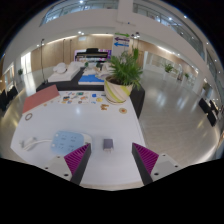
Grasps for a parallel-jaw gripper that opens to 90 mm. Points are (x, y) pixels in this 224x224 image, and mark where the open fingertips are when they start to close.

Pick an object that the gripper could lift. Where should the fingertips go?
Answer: [[101, 144], [115, 145]]

